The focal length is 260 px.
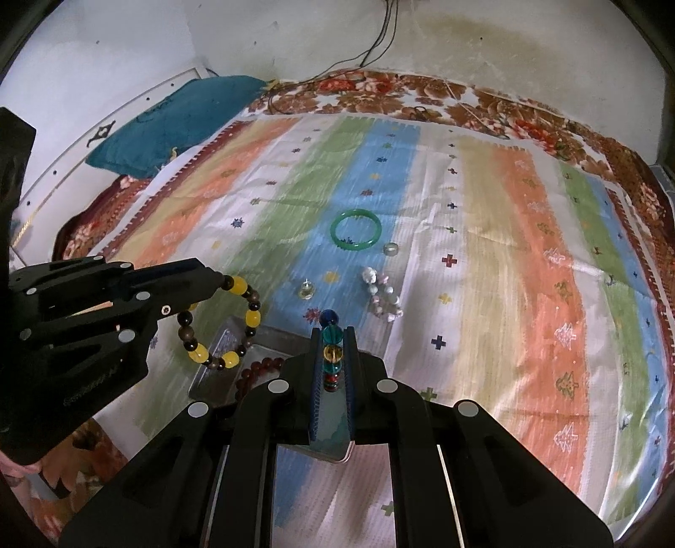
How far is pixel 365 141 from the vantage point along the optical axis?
526 mm

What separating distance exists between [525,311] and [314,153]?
0.49 meters

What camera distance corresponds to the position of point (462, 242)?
1.080ft

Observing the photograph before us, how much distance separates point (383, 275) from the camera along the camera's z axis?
0.32 m

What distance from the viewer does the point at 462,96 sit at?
61.5cm

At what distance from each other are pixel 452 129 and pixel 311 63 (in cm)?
63.1

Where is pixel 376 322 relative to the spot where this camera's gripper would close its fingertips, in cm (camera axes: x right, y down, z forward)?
(4.3, 1.5, 15.0)

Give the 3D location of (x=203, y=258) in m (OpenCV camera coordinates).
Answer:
(-0.203, -0.027, 0.359)

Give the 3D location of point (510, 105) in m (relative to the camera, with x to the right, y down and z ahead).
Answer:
(0.560, -0.552, 0.560)

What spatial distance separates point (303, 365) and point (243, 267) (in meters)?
0.28

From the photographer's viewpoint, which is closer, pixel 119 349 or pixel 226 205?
pixel 119 349

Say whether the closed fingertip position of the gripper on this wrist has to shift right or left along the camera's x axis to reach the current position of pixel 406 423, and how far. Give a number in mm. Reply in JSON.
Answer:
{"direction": "right", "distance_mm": 18}

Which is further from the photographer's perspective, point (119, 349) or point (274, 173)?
point (274, 173)

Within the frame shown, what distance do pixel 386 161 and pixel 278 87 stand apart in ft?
2.27

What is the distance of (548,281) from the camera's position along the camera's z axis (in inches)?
10.95

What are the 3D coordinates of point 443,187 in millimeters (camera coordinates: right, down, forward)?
(184, -154, 407)

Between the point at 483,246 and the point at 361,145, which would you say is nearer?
the point at 483,246

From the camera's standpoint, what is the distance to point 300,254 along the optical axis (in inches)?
13.94

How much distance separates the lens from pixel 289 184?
455mm

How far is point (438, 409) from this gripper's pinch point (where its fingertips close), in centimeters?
6.7

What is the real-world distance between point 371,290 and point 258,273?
15.1cm

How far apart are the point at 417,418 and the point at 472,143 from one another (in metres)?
0.65

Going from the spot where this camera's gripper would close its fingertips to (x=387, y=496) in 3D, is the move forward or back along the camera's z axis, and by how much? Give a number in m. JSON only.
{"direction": "forward", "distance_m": 0.033}

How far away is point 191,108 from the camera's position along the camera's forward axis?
2.063 feet

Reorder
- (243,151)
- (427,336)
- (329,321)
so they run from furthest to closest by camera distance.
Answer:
(243,151)
(427,336)
(329,321)

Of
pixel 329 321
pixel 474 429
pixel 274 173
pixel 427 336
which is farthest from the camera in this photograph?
pixel 274 173

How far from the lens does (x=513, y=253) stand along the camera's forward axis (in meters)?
0.31
